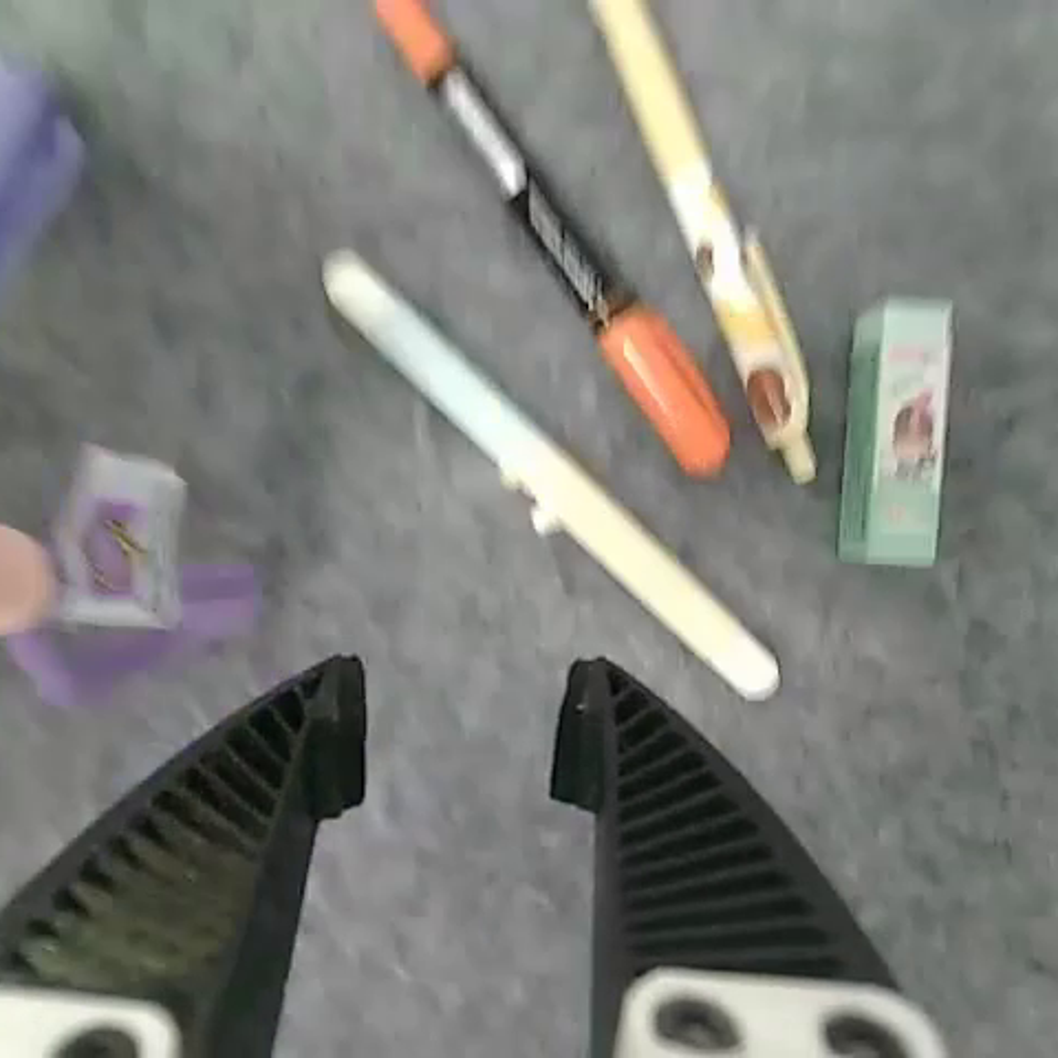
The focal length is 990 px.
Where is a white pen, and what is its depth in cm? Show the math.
Position in the image: (543, 474)
Edge pixels: (323, 270), (767, 698)
Size in the image = √((767 − 323)² + (698 − 270)²) = 617 px
Physical size ≈ 14.8 cm
Distance = focal length × physical size ÷ size in the image = 990 × 14.8 ÷ 617 = 23.7 cm
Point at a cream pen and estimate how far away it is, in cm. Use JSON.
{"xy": [708, 241], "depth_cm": 23.3}
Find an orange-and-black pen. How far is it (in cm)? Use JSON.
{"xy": [552, 232], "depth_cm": 23.6}
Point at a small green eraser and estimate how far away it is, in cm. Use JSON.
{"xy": [895, 430], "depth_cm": 22.7}
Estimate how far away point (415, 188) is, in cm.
24.2
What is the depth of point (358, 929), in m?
0.240
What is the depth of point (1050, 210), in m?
0.244
